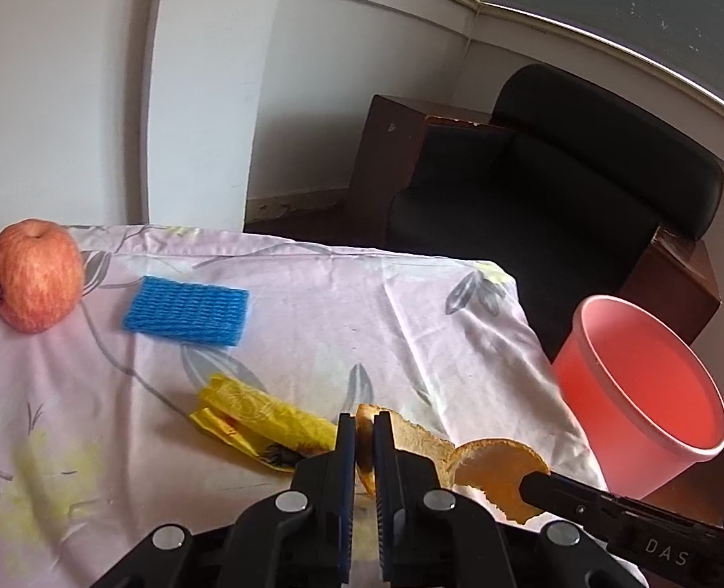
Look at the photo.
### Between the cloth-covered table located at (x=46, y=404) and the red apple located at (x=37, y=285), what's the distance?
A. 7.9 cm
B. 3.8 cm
A

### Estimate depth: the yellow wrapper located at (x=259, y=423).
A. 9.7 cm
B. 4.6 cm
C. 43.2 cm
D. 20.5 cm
D

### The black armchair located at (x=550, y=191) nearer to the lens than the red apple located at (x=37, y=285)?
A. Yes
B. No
B

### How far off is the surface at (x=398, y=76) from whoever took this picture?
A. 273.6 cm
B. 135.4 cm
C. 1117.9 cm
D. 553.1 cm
B

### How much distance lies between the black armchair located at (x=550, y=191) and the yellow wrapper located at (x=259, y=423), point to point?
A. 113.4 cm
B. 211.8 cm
A

